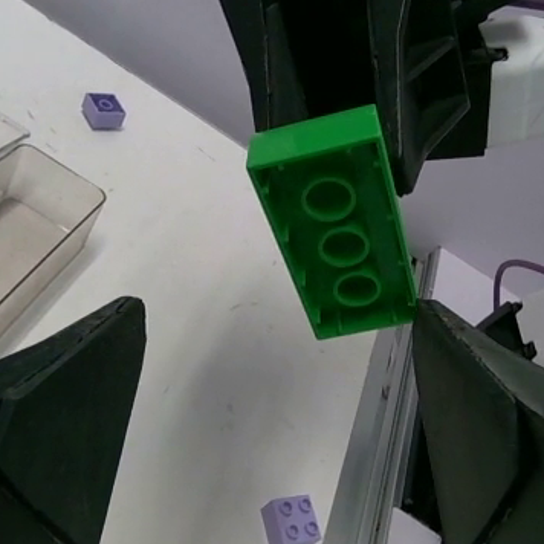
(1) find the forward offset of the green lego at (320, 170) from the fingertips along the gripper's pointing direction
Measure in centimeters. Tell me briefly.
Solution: 2.1 cm more.
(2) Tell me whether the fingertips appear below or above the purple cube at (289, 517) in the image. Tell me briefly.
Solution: The fingertips appear above the purple cube at (289, 517) in the image.
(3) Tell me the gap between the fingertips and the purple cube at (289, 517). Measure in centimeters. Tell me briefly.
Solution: 32.2 cm away.
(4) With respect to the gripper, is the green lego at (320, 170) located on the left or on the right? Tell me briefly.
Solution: Should be right.
